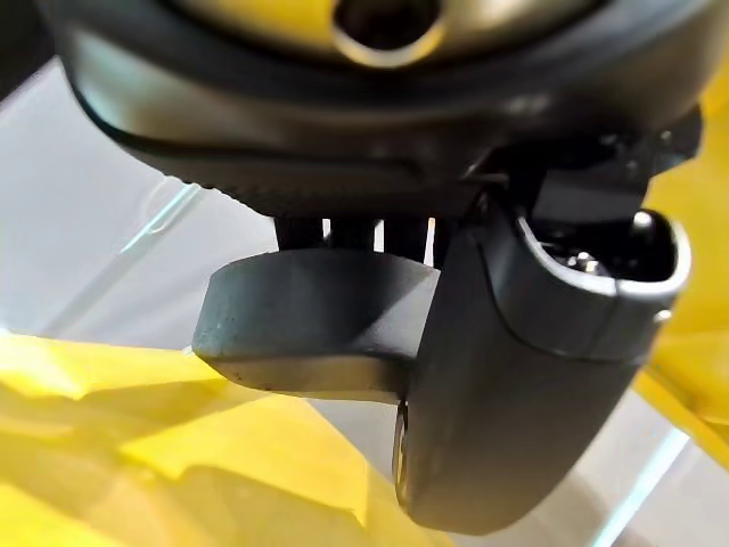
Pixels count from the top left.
Comparing the surface at (52, 421) and the surface at (463, 442), the more distant object is the surface at (52, 421).
The photo places the surface at (439, 193) at a depth of 0.06 m.
Relative to the camera, the surface at (527, 447) sits at a depth of 0.07 m.
The z-distance from the camera to the surface at (574, 258) is 0.06 m.
The surface at (483, 269) and the surface at (507, 411) sit about 0.03 m from each other.
The distance from the camera to the surface at (483, 269) comes out to 0.06 m.
The z-distance from the camera to the surface at (507, 411) is 0.06 m.
Between the surface at (439, 193) and the surface at (527, 447), the distance is 0.05 m.
